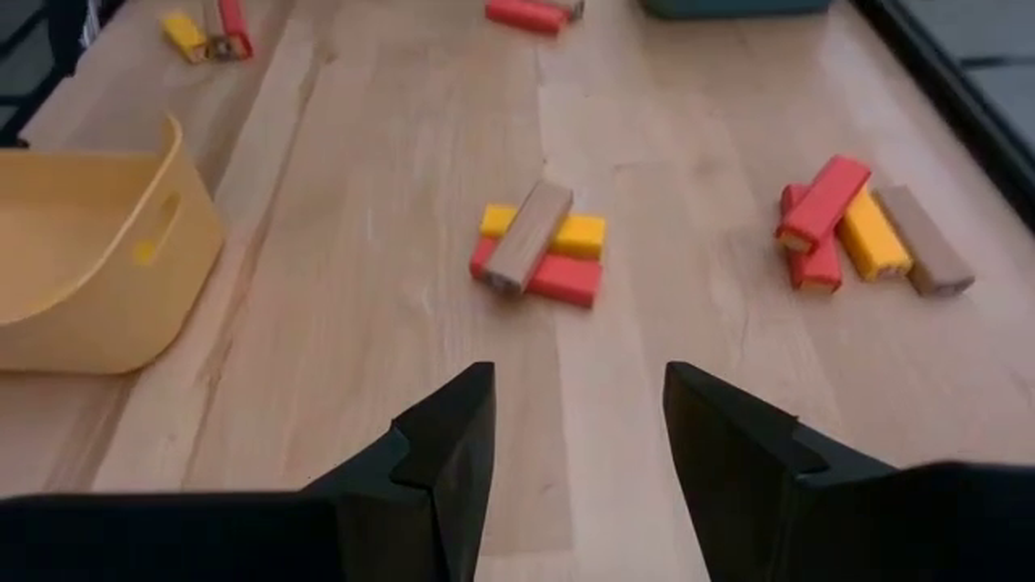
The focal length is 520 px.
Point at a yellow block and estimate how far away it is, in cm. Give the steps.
Location: (878, 253)
Edge pixels: (849, 207), (892, 277)
Apparent span = √((892 − 849)² + (277 − 207)²) = 82 px
Real span ≈ 4.9 cm
Depth = focal length × real span ÷ apparent span = 520 × 4.9 ÷ 82 = 31.1 cm
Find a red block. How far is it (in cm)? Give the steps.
Location: (811, 220)
Edge pixels: (807, 192), (840, 218)
Apparent span = √((840 − 807)² + (218 − 192)²) = 42 px
Real span ≈ 2.4 cm
Depth = focal length × real span ÷ apparent span = 520 × 2.4 ÷ 42 = 29.7 cm
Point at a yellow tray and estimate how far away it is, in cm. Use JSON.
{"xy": [105, 285], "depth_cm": 23.8}
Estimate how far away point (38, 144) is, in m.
0.408
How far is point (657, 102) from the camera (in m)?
0.412
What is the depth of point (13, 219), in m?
0.354
